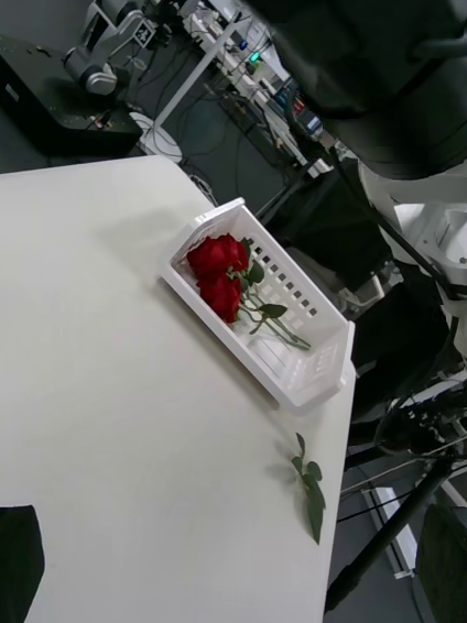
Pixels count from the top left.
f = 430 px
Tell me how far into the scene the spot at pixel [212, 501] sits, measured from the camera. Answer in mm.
531
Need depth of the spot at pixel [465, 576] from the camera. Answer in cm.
9.2
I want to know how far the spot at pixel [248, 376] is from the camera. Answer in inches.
29.1
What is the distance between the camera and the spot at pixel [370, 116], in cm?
19.2
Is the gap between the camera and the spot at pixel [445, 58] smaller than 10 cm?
no
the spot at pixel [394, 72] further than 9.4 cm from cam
yes
